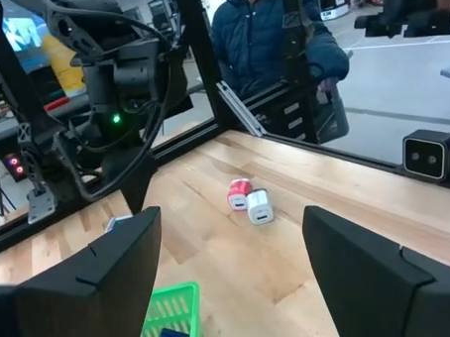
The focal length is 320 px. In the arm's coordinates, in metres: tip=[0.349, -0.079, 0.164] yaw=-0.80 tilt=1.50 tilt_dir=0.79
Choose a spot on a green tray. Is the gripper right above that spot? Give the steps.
Green tray: pixel (173, 307)
Going straight down, the gripper lands: below the picture
Gap right in the picture ≈ -0.087 m
Gap up in the picture ≈ 0.101 m
Picture right, in the arm's axes = (cos(yaw), sin(yaw)) = (cos(-0.80), sin(-0.80)) = (0.697, -0.717)
Picture up, in the arm's axes = (-sin(yaw), cos(yaw)) = (0.717, 0.697)
Move = gap right * picture right + gap up * picture up = -0.087 * (0.697, -0.717) + 0.101 * (0.717, 0.697) = (0.012, 0.133) m
Goal = tip + move = (0.349, -0.079) + (0.012, 0.133) = (0.361, 0.054) m
Length of the move = sqrt(0.012^2 + 0.133^2) = 0.134 m
Lined up (within 0.02 m)? 0.134 >= 0.02, so no
